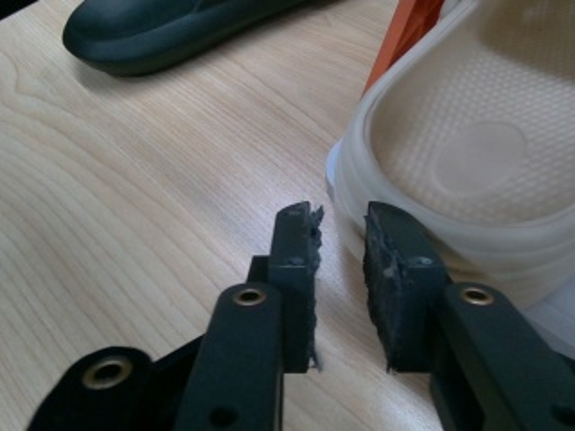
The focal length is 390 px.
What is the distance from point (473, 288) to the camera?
6.5 cm

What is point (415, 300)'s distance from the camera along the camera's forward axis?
0.229ft

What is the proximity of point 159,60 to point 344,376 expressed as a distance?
0.200m

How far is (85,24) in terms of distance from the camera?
235 millimetres

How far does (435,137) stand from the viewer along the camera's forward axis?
11.4 cm

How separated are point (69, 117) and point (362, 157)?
20.8 cm

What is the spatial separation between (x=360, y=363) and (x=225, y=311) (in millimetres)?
89

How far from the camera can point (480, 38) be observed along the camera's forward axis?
0.141 metres

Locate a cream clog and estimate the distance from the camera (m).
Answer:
[521, 153], 0.105 m

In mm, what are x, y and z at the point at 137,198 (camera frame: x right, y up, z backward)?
(-73, 8, -194)

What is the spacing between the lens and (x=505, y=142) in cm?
11.0

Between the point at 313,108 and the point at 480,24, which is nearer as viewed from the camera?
the point at 480,24

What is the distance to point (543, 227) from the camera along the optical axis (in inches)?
2.84

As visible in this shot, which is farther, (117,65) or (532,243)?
(117,65)

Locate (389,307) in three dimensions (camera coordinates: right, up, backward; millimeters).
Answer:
(20, -18, -75)

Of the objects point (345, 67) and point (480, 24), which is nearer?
point (480, 24)

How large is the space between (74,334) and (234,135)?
117mm

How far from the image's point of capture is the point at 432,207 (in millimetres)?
96
